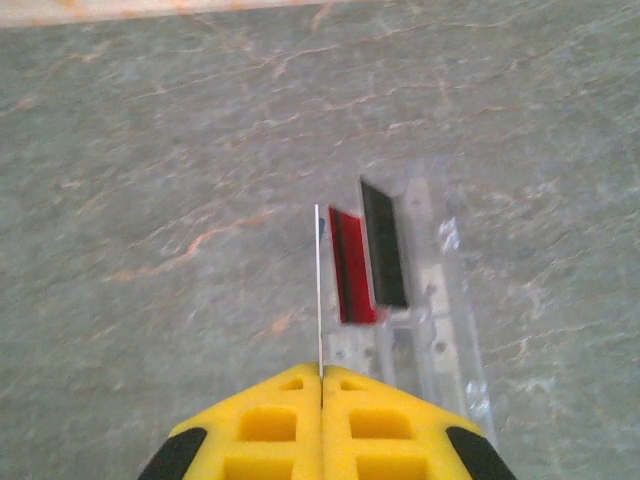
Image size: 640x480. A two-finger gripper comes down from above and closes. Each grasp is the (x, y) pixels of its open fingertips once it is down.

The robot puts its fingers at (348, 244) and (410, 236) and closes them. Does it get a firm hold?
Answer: Yes

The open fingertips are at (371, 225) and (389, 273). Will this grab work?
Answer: No

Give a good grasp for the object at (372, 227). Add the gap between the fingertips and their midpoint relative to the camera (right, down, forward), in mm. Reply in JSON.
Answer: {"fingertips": [[354, 252], [407, 245]], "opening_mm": 37, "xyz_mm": [40, 9, 276]}

